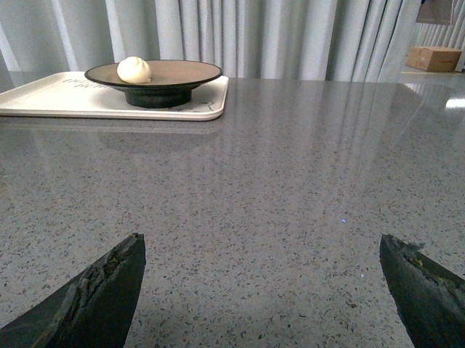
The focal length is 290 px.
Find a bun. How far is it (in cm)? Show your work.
Location: (134, 70)
Opposite edges: (117, 70), (150, 70)
Span in pixels = 150 − 117 = 33 px
Physical span ≈ 5.4 cm
Depth = focal length × physical span / span in pixels = 290 × 5.4 / 33 = 47.5 cm
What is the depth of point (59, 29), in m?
0.661
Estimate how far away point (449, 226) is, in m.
0.229
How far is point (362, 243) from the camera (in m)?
0.210
